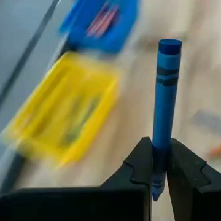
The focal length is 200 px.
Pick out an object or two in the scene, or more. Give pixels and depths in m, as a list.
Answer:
- blue crayon (165,92): 0.073 m

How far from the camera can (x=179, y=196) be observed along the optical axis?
6.7cm

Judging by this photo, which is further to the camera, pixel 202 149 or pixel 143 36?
pixel 143 36

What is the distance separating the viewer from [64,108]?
0.363 m

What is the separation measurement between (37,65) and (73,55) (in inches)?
53.82

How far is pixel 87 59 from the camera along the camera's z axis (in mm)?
403

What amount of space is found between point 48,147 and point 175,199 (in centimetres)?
29.4

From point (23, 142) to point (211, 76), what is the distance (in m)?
0.308

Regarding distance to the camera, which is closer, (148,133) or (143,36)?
(148,133)

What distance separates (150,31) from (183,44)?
74 millimetres

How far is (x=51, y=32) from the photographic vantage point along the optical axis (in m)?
1.793

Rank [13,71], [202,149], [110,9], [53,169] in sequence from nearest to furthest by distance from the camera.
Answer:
1. [202,149]
2. [53,169]
3. [110,9]
4. [13,71]

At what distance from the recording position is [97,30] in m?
0.416

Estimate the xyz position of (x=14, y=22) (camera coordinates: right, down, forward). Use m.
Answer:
(-0.875, -0.815, 1.993)

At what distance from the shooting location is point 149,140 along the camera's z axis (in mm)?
100

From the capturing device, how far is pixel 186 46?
0.352 metres

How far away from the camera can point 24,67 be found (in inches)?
66.55

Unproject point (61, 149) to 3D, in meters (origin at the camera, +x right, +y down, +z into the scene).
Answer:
(-0.076, 0.063, 0.330)
